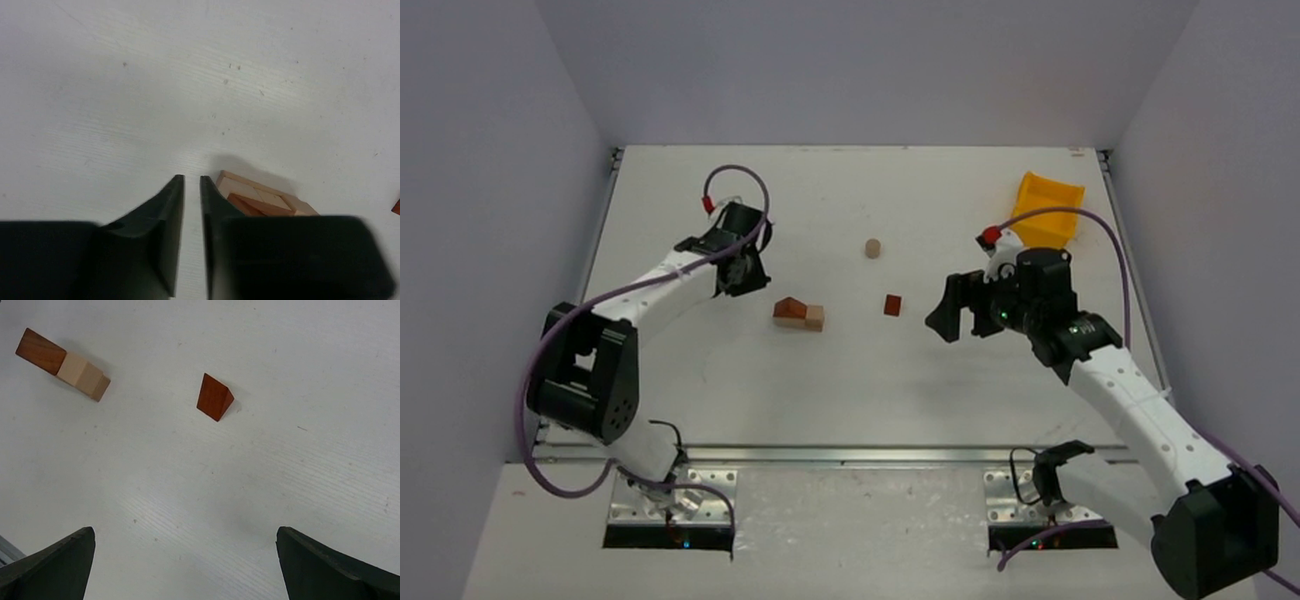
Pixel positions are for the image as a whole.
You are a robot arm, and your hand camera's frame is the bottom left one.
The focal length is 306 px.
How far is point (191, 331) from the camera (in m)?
0.319
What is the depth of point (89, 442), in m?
0.356
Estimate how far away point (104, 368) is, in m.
0.355
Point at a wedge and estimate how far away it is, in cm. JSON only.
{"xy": [213, 397], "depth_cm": 29.1}
